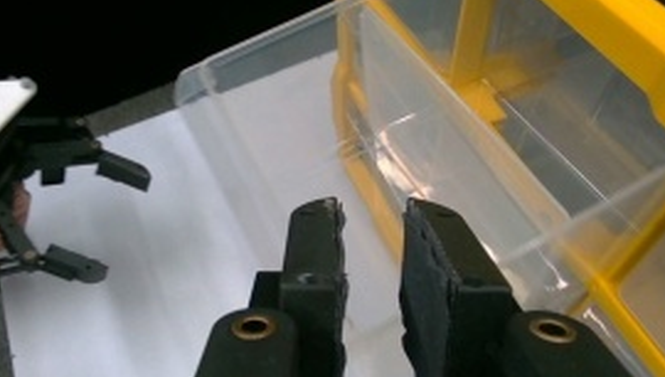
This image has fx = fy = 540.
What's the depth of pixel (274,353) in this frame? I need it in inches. 2.5 inches
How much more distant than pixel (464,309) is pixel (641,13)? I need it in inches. 3.3 inches
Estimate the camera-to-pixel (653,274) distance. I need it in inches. 7.6 inches
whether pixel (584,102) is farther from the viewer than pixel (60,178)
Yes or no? no
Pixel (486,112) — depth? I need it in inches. 10.9 inches
